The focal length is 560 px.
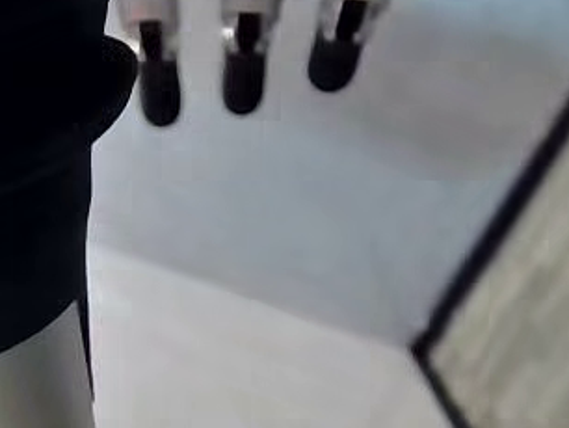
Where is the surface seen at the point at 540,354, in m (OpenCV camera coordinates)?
(0.461, 0.252, 1.096)

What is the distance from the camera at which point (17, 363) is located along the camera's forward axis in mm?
68

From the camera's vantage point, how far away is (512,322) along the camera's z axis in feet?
3.908

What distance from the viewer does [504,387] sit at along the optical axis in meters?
1.161

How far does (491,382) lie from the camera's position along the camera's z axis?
119.5 centimetres

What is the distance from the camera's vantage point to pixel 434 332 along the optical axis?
54.94 inches

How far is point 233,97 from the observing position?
0.519ft

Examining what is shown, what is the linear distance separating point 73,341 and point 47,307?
0.034 ft

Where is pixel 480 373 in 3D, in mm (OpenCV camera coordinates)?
(402, 325, 1239)

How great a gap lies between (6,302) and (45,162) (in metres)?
0.018

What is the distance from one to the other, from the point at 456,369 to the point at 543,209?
0.398 meters

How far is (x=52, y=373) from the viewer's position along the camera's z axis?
74 millimetres

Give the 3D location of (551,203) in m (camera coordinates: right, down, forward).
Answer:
(0.532, -0.024, 1.189)

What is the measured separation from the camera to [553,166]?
1.216 metres

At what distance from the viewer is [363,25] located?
5.93 inches
